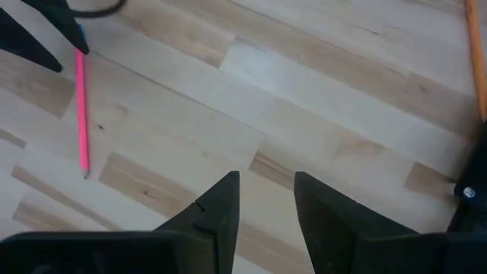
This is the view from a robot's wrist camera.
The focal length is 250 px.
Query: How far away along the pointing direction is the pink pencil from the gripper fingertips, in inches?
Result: 8.3 in more.
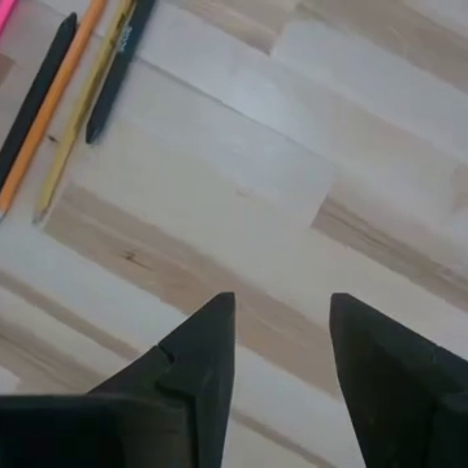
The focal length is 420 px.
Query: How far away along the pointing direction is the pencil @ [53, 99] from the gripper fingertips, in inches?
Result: 7.7 in more.
